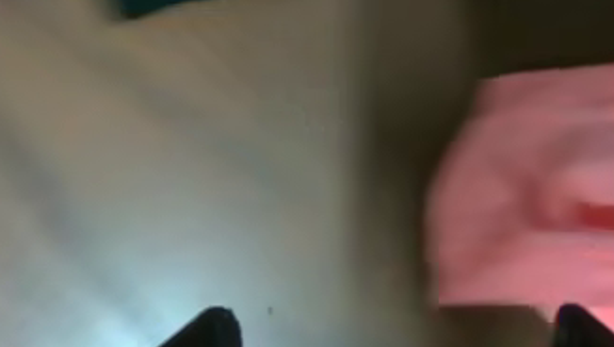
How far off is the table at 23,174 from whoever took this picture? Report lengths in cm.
22.3
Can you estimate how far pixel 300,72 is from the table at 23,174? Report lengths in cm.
10.1
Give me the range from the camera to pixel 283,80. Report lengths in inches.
8.7
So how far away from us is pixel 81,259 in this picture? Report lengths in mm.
223
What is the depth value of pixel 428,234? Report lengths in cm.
22.0
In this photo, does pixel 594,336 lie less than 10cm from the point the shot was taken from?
yep
